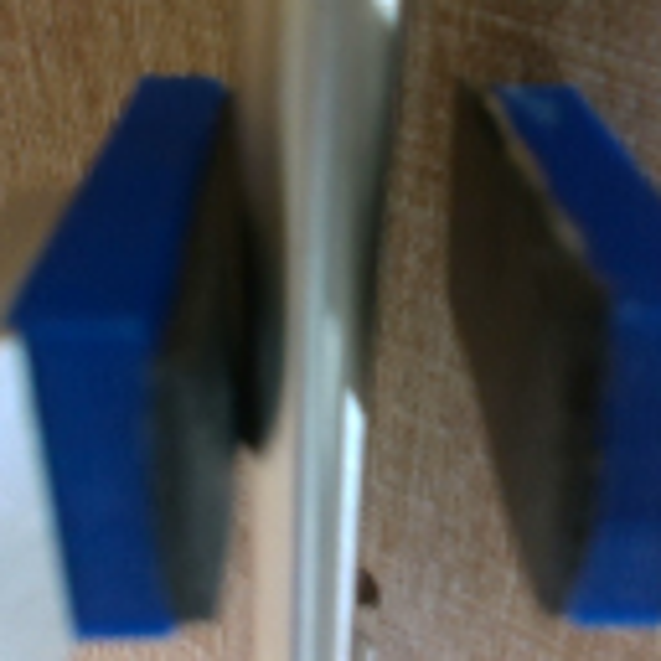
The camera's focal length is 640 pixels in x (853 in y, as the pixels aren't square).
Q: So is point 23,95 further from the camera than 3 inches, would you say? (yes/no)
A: yes
